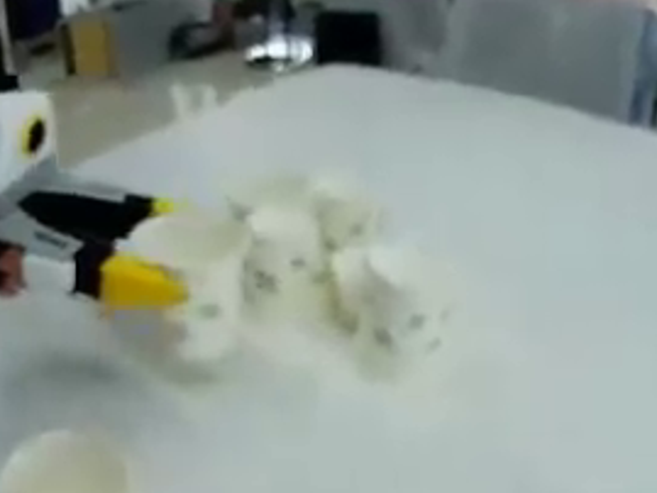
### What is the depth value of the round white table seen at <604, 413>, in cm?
~31.6 centimeters.

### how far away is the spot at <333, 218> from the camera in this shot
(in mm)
~420 millimeters.

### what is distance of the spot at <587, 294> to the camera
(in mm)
~438 millimeters.

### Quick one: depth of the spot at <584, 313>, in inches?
~16.3 inches.

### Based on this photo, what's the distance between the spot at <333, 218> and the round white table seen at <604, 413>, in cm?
~25.8 centimeters.

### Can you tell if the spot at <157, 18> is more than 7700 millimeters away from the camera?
No.

